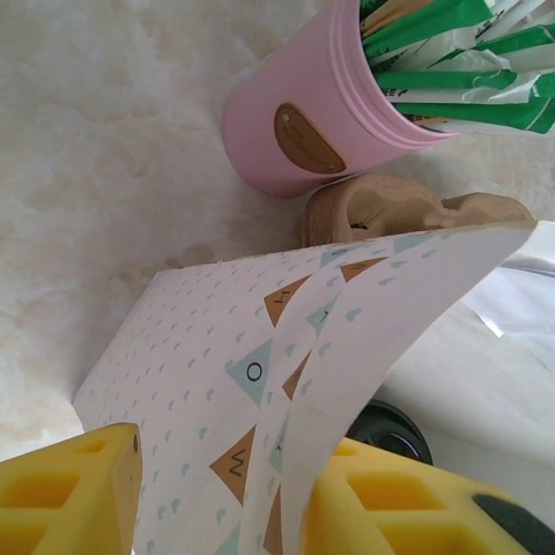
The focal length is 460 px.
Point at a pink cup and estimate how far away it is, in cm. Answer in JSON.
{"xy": [309, 121], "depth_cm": 27.2}
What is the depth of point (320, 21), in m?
0.25
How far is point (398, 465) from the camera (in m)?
0.07
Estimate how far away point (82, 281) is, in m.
0.31
